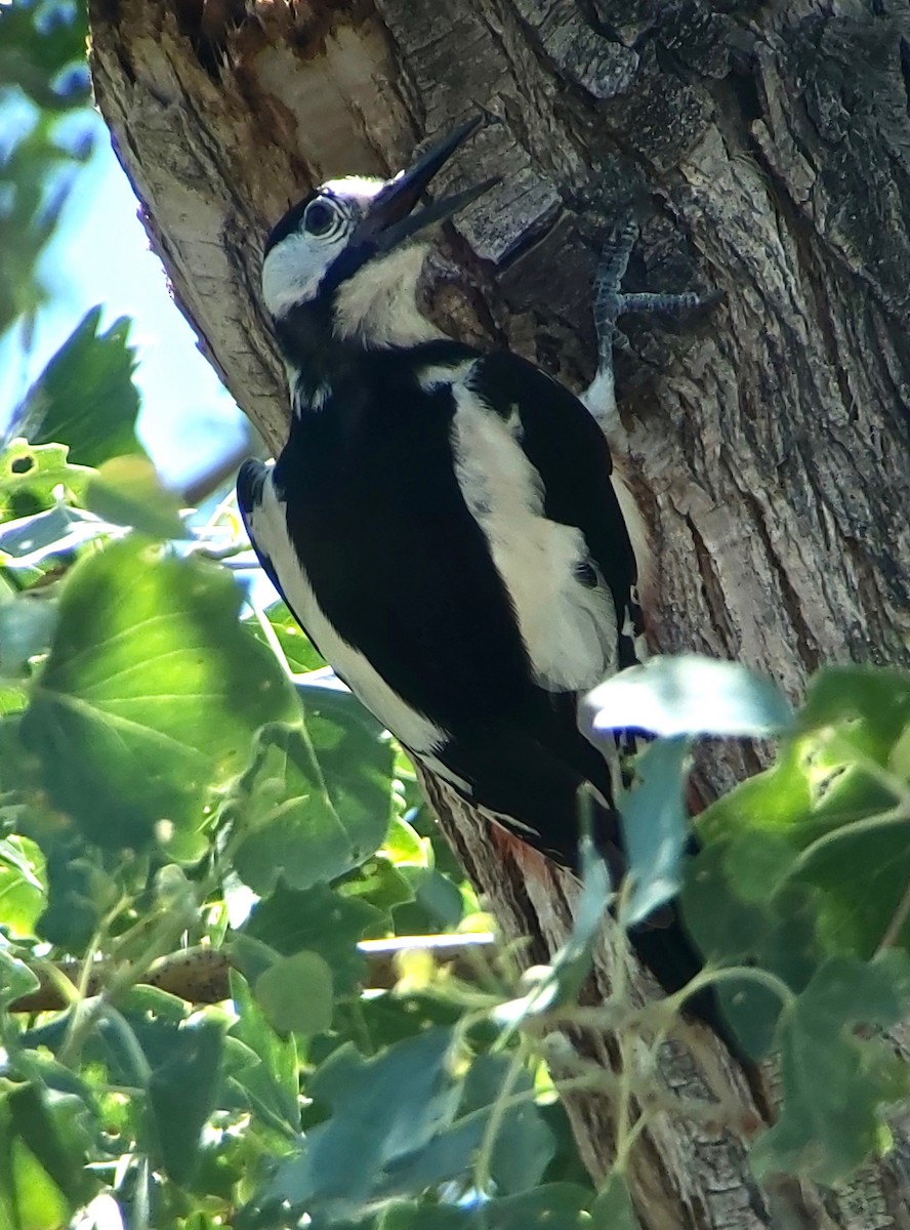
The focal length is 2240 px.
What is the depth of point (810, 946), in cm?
36.7
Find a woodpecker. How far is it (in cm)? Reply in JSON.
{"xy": [447, 516], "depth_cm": 52.1}
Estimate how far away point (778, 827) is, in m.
0.359
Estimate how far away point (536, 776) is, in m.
0.507
